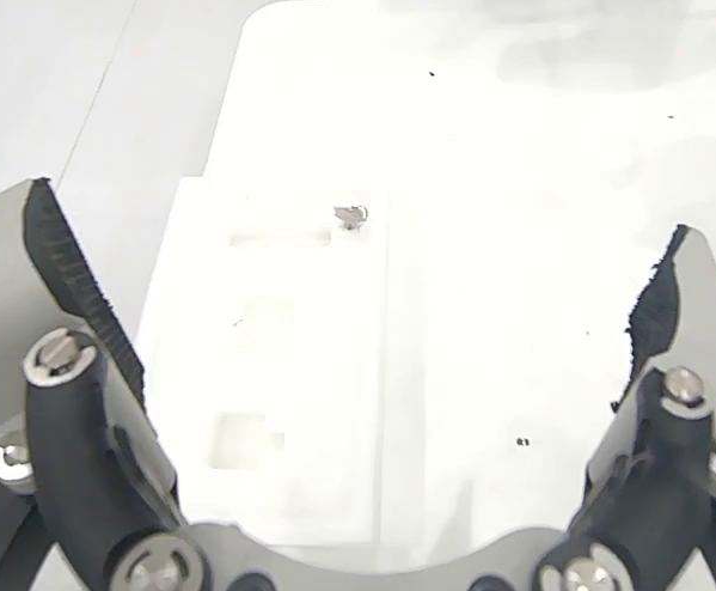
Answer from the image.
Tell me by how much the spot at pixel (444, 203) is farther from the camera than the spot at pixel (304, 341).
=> about 0.075m
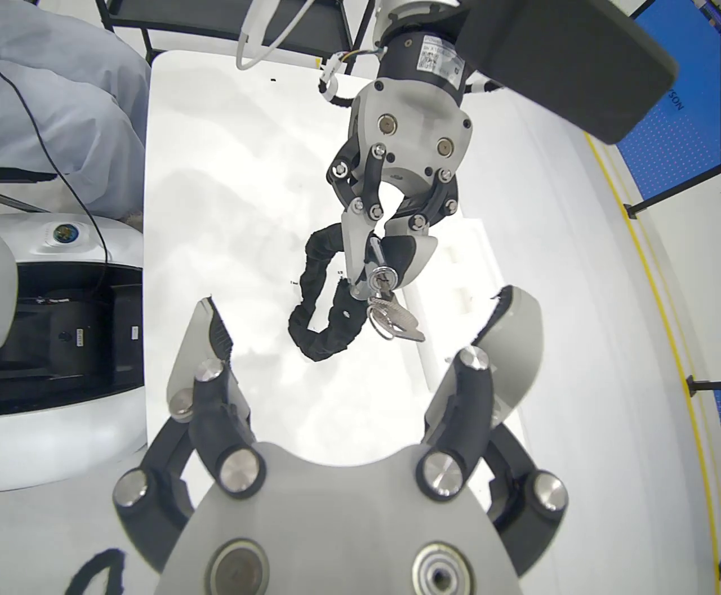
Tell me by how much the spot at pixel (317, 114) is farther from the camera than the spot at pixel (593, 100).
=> about 0.465m
